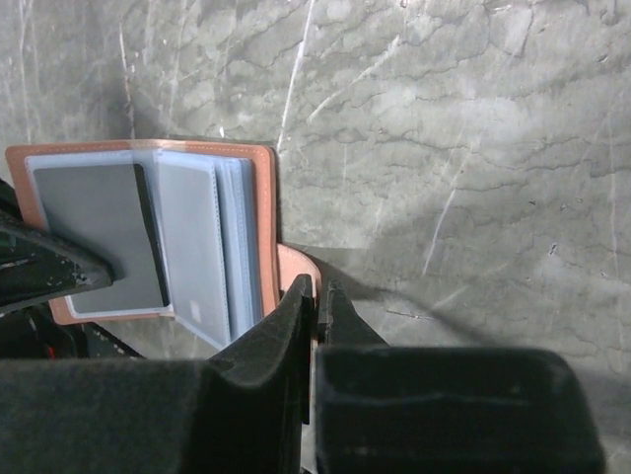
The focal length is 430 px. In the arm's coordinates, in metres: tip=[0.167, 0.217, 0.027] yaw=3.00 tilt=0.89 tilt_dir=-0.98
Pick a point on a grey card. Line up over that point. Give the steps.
Grey card: at (95, 199)
Where the gripper would land: (357, 273)
Offset right in the picture ≈ -0.143 m
Offset up in the picture ≈ 0.018 m
Picture right, in the arm's axes = (cos(yaw), sin(yaw)) = (cos(3.00), sin(3.00)) = (-0.990, 0.141)
Picture up, in the arm's axes = (-sin(yaw), cos(yaw)) = (-0.141, -0.990)
Move = offset right × picture right + offset up × picture up = -0.143 × (-0.990, 0.141) + 0.018 × (-0.141, -0.990) = (0.139, -0.038) m
Target = tip + move = (0.167, 0.217) + (0.139, -0.038) = (0.306, 0.179) m
Distance to move = √(0.139² + (-0.038)²) = 0.144 m
Lined up to begin with (within 0.02 m)? 0.144 ≥ 0.02, so no
